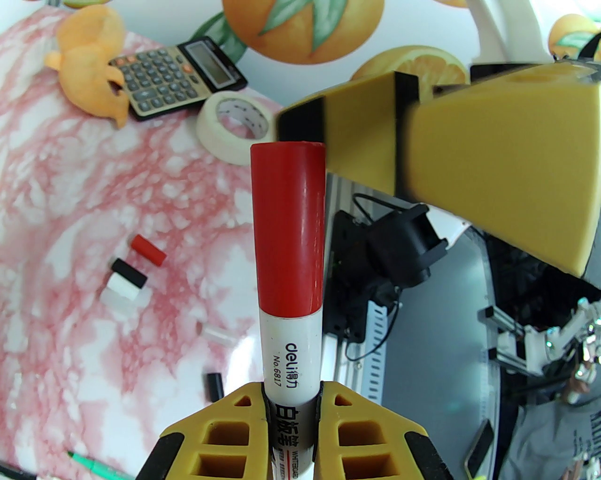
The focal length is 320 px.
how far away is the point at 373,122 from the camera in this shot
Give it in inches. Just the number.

4.5

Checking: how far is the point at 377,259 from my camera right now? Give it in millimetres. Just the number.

376

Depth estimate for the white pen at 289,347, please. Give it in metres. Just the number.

0.070

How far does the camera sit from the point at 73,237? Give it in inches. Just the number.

10.2

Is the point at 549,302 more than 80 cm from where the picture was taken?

Yes.

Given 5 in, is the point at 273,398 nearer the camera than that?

Yes.

